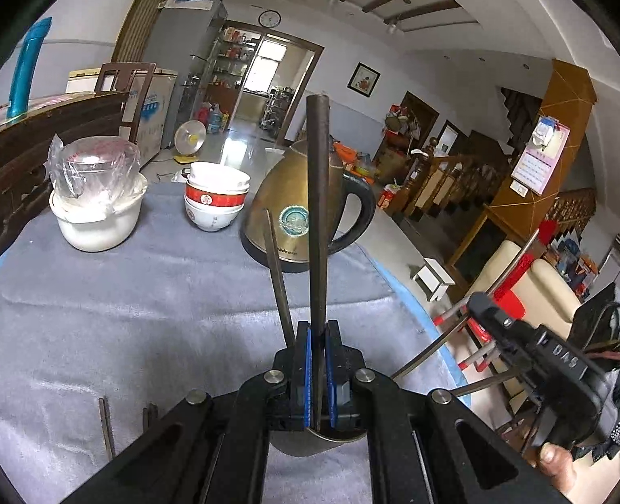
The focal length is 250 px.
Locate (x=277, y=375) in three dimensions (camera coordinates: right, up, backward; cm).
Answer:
(-1.1, -4.2, -7.7)

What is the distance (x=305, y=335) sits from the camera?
10.5cm

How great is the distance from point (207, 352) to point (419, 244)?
2.641 m

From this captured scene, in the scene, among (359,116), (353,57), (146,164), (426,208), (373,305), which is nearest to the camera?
(373,305)

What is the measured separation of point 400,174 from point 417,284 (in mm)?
2967

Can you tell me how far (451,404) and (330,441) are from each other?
124 mm

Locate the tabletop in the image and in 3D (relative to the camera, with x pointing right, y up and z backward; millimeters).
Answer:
(152, 302), at (-205, -63, -271)

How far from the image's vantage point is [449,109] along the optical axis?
13.395 feet

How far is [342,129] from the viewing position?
4171 mm

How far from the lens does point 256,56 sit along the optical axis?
10.463ft

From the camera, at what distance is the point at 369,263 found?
0.573 metres

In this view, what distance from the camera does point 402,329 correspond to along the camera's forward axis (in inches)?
16.52

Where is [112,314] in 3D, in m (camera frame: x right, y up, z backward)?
(-0.245, -0.074, -0.227)

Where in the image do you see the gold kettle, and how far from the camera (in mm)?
(297, 213), 375 mm

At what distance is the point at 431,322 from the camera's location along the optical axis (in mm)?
482

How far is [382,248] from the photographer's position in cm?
216.7

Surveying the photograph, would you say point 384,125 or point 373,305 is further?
point 384,125

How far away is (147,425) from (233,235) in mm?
363

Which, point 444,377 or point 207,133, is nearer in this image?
point 444,377
